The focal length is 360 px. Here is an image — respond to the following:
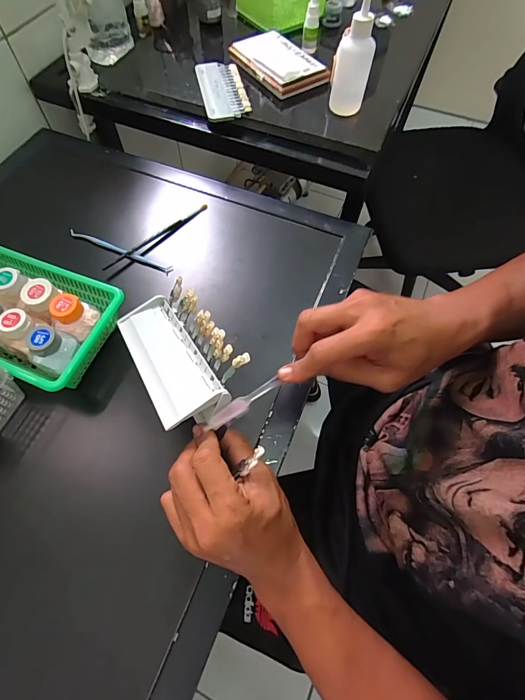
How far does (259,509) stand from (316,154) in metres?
0.499

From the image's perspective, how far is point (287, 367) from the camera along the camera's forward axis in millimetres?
327

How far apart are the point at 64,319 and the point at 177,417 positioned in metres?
0.178

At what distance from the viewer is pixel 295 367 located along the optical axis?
1.048 ft

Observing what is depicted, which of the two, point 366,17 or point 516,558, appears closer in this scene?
point 516,558

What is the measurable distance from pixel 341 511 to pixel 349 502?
0.016m

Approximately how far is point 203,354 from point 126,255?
0.240 meters

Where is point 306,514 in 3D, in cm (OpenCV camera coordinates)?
(6.6, 24.7, 56.9)

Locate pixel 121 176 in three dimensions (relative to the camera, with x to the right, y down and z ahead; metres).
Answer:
(-0.231, -0.284, 0.574)

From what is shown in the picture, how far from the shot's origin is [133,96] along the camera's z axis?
58.9cm

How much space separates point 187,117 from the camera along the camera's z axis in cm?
56.7

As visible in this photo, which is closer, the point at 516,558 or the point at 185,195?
the point at 516,558

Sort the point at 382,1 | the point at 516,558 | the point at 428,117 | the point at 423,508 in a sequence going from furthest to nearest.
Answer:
the point at 428,117 > the point at 382,1 > the point at 423,508 > the point at 516,558

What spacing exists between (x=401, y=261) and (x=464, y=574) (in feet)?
3.255

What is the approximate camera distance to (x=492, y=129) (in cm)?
105.2

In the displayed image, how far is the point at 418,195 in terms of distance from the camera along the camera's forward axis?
100.0 cm

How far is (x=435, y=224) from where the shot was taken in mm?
1044

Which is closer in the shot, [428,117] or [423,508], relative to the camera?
[423,508]

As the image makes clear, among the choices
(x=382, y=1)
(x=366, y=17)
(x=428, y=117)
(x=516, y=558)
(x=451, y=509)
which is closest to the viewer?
(x=516, y=558)

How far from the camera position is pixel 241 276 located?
495mm

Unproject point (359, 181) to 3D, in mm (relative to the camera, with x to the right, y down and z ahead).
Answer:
(139, -245, 521)

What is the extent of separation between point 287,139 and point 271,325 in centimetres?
30.1

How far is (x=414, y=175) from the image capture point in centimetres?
97.6
